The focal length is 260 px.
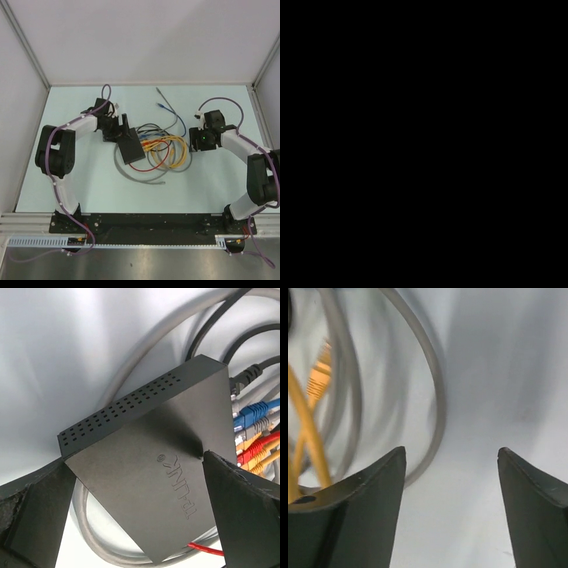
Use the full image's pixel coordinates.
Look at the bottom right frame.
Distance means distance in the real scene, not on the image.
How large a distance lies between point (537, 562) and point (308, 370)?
7.51 inches

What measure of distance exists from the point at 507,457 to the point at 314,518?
90 mm

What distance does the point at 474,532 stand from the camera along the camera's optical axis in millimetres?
213

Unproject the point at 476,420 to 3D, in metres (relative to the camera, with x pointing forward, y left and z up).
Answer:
(0.173, -0.034, 0.005)

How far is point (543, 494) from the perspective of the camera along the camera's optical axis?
77 mm

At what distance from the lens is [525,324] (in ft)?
0.460

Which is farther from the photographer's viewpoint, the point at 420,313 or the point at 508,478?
the point at 420,313

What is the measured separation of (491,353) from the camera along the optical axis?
0.500 feet

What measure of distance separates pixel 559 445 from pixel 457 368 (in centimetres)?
8.4

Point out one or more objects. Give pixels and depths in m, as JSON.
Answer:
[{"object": "loose yellow plug", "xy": [320, 374], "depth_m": 0.192}]

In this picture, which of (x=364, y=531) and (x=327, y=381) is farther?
(x=327, y=381)

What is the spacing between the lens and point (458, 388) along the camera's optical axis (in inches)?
6.60

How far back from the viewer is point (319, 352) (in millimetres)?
189

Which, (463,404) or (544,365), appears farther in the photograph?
(463,404)

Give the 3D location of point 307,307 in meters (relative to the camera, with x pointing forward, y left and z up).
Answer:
(0.178, 0.080, 0.081)

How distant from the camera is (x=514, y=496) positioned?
106 mm

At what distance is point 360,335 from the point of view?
17.4 cm
